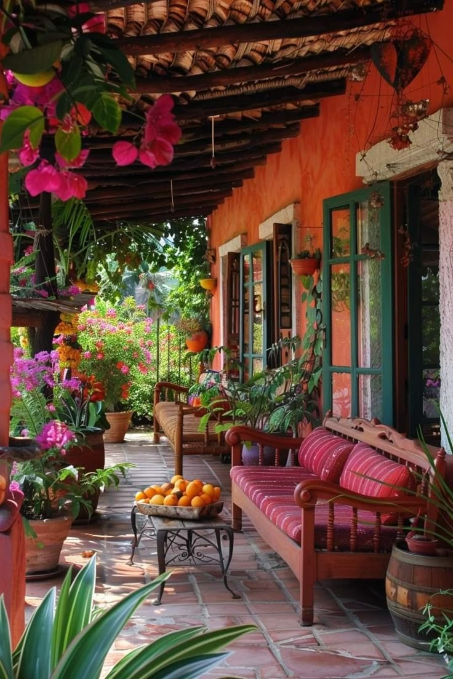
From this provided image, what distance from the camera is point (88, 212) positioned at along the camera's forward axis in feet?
23.2

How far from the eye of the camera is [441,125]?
3953 millimetres

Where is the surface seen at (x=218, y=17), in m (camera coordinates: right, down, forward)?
(-0.04, -1.62, 3.84)

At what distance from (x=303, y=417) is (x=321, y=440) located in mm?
913

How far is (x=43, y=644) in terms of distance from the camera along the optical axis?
1509 mm

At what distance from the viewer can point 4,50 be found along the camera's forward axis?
1770 millimetres

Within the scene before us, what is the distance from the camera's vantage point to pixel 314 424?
6039mm

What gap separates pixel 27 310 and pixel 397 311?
2.35 metres

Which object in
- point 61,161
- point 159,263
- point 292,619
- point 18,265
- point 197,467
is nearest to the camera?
point 61,161

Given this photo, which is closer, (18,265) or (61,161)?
(61,161)

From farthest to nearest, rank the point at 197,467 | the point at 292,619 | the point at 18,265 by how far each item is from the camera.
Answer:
1. the point at 197,467
2. the point at 18,265
3. the point at 292,619

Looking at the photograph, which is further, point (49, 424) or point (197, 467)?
point (197, 467)

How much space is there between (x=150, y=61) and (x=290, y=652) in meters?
3.19

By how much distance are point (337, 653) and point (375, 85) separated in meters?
3.51

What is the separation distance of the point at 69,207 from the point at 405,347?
10.9 ft

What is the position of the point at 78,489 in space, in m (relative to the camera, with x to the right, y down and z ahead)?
(-0.90, 0.91, 4.62)

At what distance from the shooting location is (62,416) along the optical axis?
5836mm

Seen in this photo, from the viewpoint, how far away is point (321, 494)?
3596 millimetres

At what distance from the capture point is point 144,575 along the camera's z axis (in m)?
4.29

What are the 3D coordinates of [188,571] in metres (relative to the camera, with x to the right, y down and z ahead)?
(-0.22, 1.34, 4.42)

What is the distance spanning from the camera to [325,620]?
3645mm

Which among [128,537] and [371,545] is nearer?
[371,545]

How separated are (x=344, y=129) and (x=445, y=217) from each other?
180 cm
